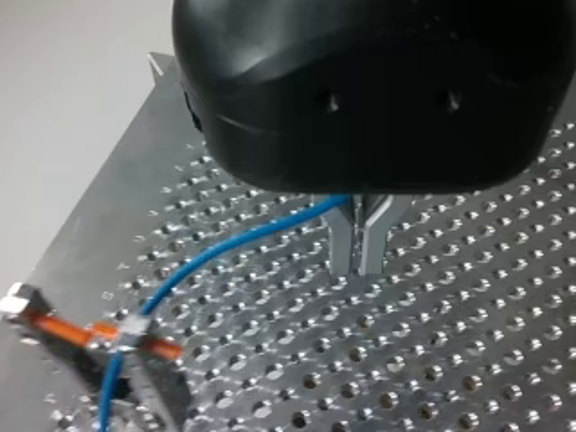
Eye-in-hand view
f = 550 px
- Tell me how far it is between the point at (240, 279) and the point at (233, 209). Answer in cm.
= 5.0
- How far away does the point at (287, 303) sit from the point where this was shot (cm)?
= 30.6
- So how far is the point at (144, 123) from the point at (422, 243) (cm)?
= 21.2
